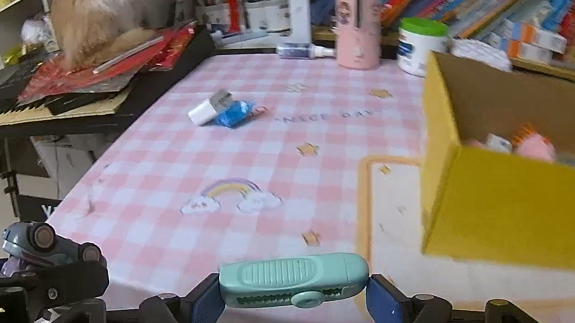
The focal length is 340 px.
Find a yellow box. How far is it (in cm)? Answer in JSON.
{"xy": [506, 208], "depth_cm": 22.7}
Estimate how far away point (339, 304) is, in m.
0.257
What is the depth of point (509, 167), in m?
0.204
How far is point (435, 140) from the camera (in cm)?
28.3
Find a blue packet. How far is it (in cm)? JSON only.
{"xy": [238, 111], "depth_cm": 45.6}
